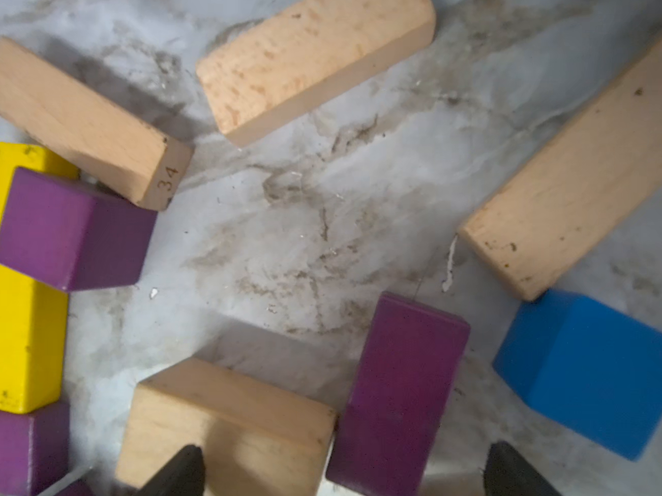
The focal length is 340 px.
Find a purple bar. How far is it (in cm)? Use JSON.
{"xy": [399, 398], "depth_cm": 10.5}
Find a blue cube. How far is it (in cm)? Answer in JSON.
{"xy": [594, 371], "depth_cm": 8.3}
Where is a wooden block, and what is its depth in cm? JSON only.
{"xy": [231, 439], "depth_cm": 9.7}
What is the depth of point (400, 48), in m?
0.108
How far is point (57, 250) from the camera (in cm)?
10.3
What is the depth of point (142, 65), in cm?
12.9
